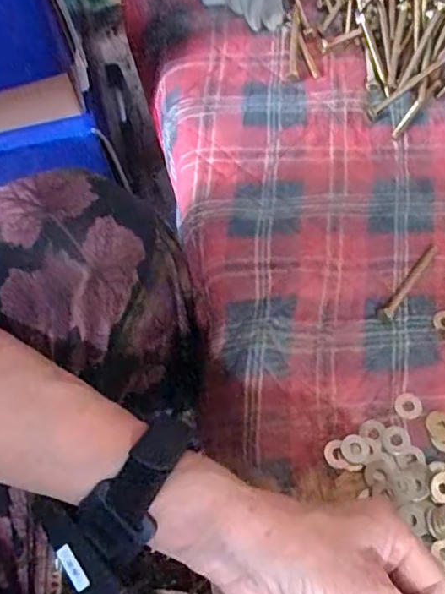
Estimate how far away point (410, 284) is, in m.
0.457
